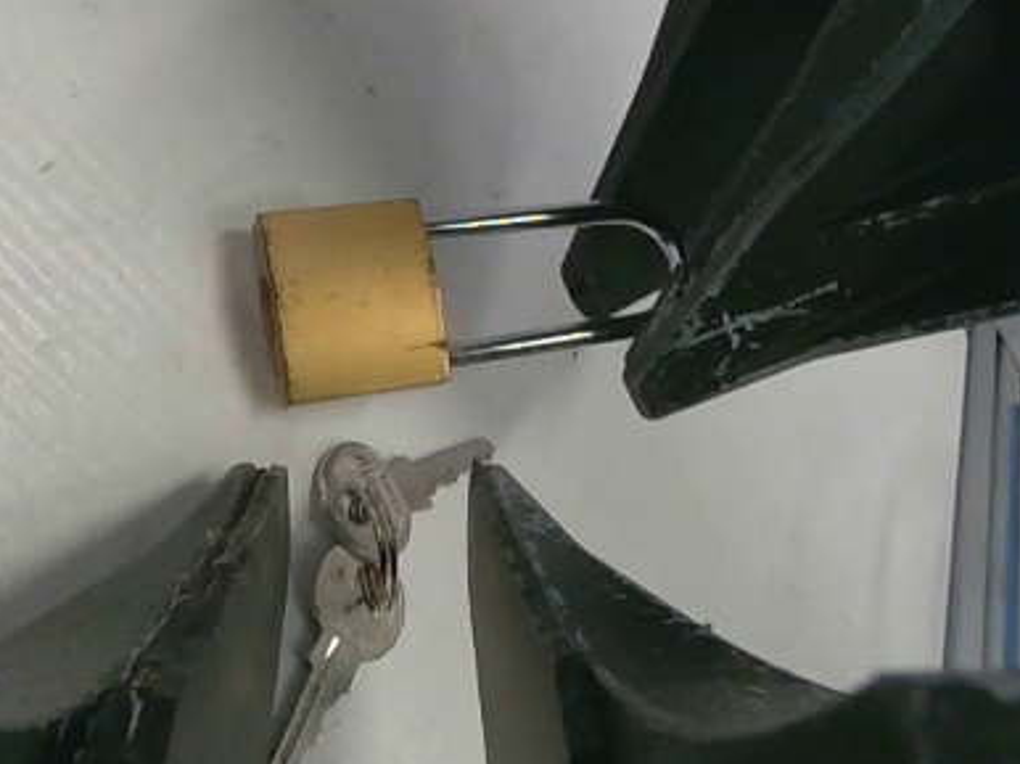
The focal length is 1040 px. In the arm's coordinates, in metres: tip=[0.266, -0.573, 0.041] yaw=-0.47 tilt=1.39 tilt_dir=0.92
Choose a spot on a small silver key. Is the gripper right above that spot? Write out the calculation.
Small silver key: at (368, 495)
Spot straight below the gripper: (311, 507)
Gap right in the picture ≈ 0.011 m
Gap up in the picture ≈ 0.005 m
Picture right, in the arm's axes = (cos(yaw), sin(yaw)) = (cos(-0.47), sin(-0.47)) = (0.892, -0.453)
Picture up, in the arm's axes = (-sin(yaw), cos(yaw)) = (0.453, 0.892)
Move = gap right × picture right + gap up × picture up = 0.011 × (0.892, -0.453) + 0.005 × (0.453, 0.892) = (0.012, -0.001) m
Goal = tip + move = (0.266, -0.573) + (0.012, -0.001) = (0.278, -0.574) m
Distance to move = √(0.012² + (-0.001)²) = 0.012 m
Lined up (within 0.02 m)? 0.012 < 0.02, so yes
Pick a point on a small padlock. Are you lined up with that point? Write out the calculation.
Small padlock: at (352, 297)
Spot straight below the gripper: (311, 507)
Gap right in the picture ≈ -0.007 m (measured in the arm's xy plane; from this camera angle, the point appears right of the landing spot)
Gap up in the picture ≈ 0.027 m
Picture right, in the arm's axes = (cos(yaw), sin(yaw)) = (cos(-0.47), sin(-0.47)) = (0.892, -0.453)
Picture up, in the arm's axes = (-sin(yaw), cos(yaw)) = (0.453, 0.892)
Move = gap right × picture right + gap up × picture up = -0.007 × (0.892, -0.453) + 0.027 × (0.453, 0.892) = (0.006, 0.027) m
Goal = tip + move = (0.266, -0.573) + (0.006, 0.027) = (0.272, -0.546) m
Distance to move = √(0.006² + 0.027²) = 0.028 m
Lined up (within 0.02 m)? 0.028 ≥ 0.02, so no
